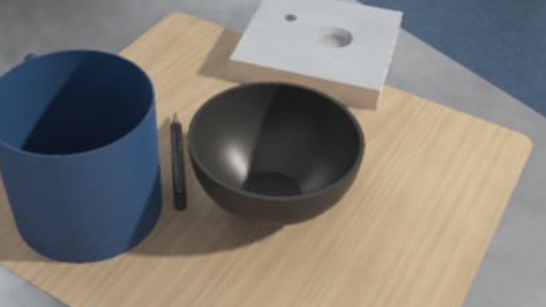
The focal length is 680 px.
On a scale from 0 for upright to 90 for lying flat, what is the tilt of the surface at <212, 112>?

7°

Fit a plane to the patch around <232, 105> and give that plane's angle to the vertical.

9°

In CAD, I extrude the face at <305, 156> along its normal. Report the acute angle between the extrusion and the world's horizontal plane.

46°

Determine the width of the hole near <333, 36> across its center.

1.3 inches

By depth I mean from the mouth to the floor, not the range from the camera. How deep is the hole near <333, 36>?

0.3 inches

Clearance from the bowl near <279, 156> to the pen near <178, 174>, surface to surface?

0.8 inches

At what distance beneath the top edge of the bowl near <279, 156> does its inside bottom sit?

2.1 inches

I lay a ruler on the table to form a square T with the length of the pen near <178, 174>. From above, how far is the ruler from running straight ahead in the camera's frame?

82°

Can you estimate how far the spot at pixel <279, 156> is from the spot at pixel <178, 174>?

2.8 inches

